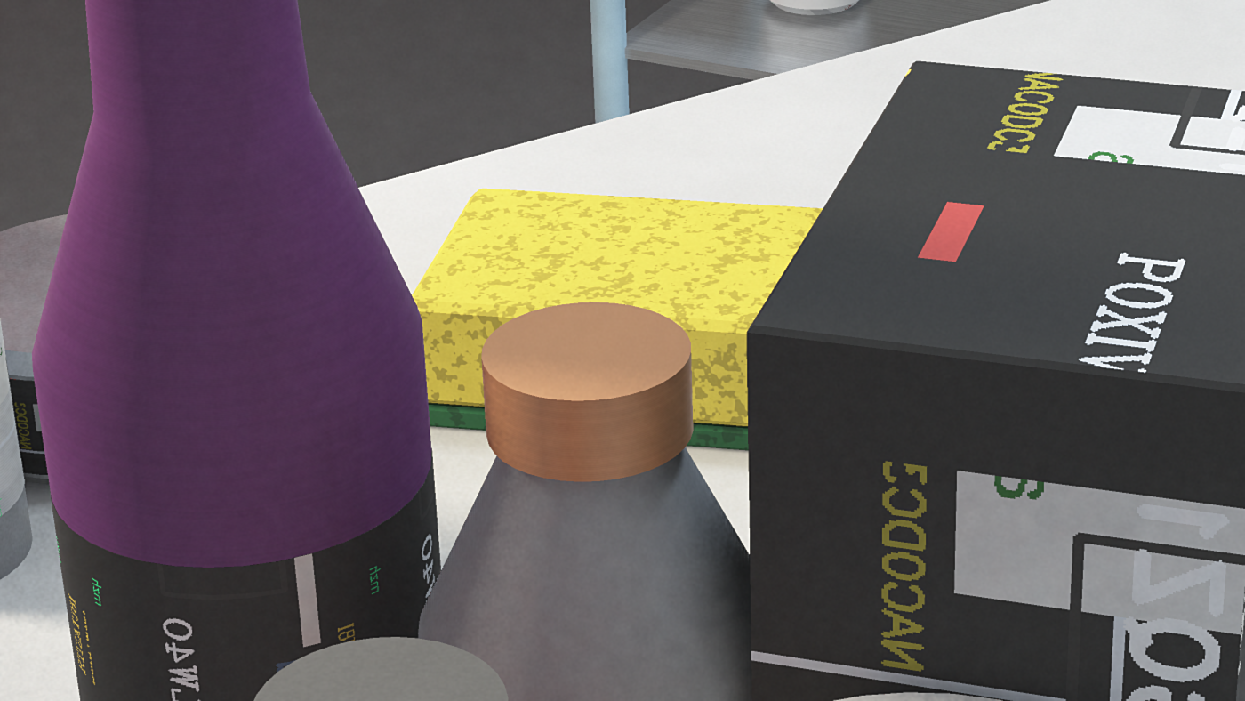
depth to the point at (503,407) (millimeters):
414
depth to the point at (545,281) (millimeters):
701
depth to the point at (240,167) (millimeters):
424
depth to the point at (1186,159) (millimeters):
437
